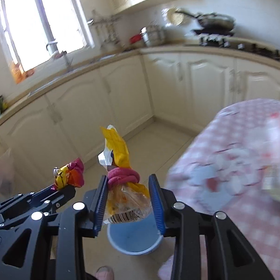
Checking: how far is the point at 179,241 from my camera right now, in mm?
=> 48
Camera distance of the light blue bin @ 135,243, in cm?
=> 64.4
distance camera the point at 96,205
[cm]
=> 7.4
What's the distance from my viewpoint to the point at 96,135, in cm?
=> 114.0
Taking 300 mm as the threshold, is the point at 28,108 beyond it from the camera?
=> Yes.
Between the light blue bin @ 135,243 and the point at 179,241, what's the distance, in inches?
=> 31.4
